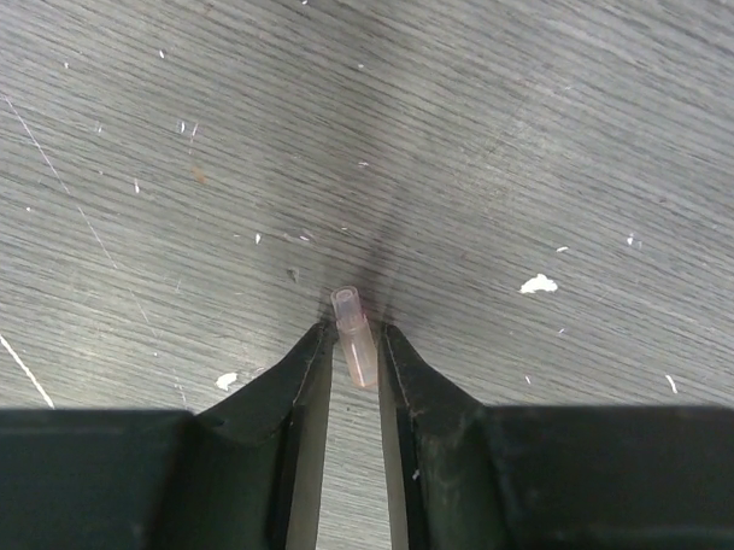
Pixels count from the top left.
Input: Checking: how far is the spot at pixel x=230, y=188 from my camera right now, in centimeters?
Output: 12.6
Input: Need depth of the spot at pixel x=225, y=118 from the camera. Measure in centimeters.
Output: 11.7
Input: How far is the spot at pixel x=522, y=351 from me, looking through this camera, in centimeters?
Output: 15.4
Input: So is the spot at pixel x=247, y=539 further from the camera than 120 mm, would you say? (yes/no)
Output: No.
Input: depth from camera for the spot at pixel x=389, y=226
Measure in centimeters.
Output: 13.1
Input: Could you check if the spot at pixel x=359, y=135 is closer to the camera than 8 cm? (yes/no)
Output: No.
